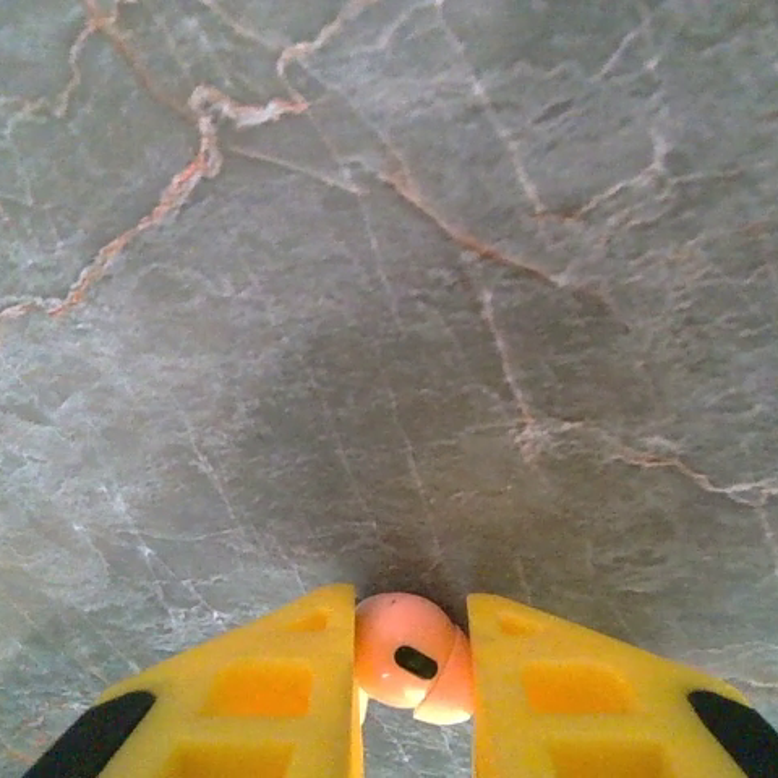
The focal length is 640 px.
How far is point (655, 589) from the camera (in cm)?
8.4
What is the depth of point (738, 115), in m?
0.058
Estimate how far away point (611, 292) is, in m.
0.068
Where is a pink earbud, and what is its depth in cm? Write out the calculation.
Position in the image: (414, 663)
Opposite edges: (414, 595), (414, 717)
Size in pixels = 717 − 595 = 122 px
Actual size ≈ 1.7 cm
Depth = focal length × actual size ÷ size in pixels = 640 × 1.7 ÷ 122 = 8.9 cm
